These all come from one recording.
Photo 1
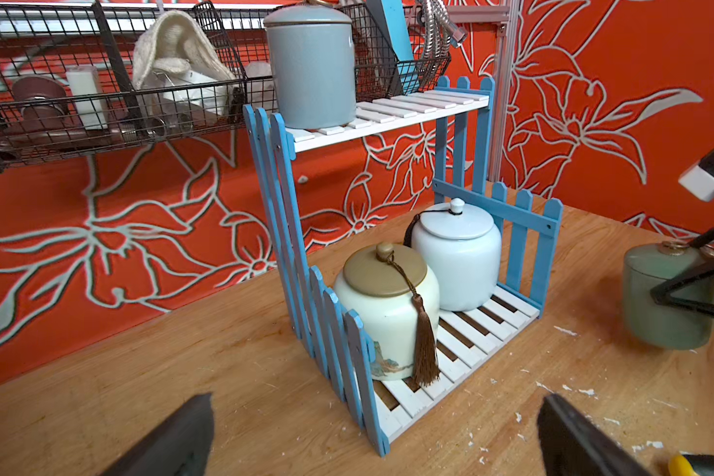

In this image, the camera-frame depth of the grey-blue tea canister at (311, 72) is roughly 0.281m.
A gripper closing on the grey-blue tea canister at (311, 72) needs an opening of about 0.073m.
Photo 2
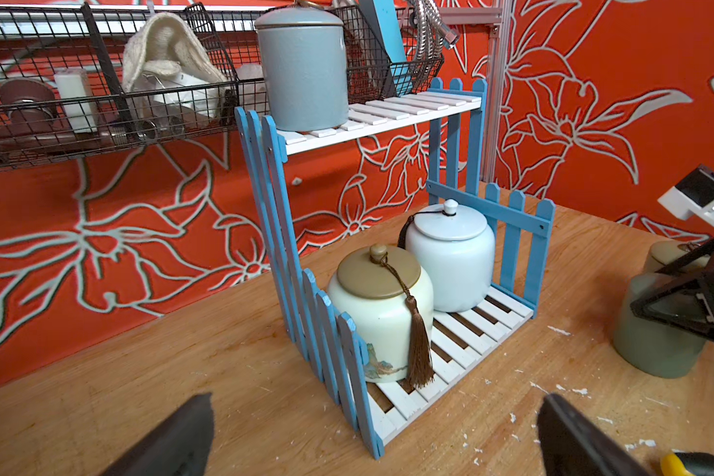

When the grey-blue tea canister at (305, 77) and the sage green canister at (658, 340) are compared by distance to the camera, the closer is the grey-blue tea canister.
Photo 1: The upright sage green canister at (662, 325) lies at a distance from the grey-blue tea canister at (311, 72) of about 0.443m.
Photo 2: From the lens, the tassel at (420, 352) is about 0.345m away.
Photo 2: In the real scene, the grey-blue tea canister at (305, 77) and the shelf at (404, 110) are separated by 0.133m, point to point.
